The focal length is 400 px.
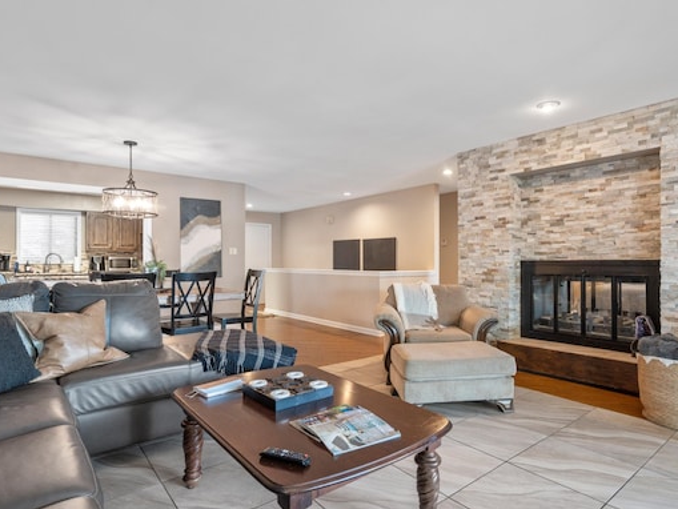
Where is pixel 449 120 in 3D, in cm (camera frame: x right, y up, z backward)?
(100, 120, -355)

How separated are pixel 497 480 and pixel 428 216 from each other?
4783 millimetres

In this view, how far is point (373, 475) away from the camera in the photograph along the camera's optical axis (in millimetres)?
2095

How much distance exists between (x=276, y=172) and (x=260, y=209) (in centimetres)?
373

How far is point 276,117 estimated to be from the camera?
11.8 feet

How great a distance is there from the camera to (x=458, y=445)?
7.76 feet

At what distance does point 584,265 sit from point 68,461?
4082 mm

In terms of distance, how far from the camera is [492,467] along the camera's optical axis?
2.11 metres

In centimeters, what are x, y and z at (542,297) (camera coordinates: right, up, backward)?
(219, -47, -412)

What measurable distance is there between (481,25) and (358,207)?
5.63m

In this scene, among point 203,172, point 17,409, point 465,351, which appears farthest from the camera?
point 203,172

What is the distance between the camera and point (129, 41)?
2.42m

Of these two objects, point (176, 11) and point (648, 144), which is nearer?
point (176, 11)

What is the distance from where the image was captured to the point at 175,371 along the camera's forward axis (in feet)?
8.08

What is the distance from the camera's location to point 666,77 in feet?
8.58

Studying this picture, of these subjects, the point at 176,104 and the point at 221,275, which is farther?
the point at 221,275

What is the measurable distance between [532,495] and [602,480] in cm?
43

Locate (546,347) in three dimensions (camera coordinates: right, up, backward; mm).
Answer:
(2021, -900, -3722)

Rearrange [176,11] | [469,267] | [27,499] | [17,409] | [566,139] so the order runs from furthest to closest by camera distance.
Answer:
1. [469,267]
2. [566,139]
3. [176,11]
4. [17,409]
5. [27,499]

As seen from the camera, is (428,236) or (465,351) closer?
(465,351)

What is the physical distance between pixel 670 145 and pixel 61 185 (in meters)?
6.42

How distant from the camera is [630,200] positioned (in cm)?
348

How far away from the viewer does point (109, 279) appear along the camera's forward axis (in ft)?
13.0
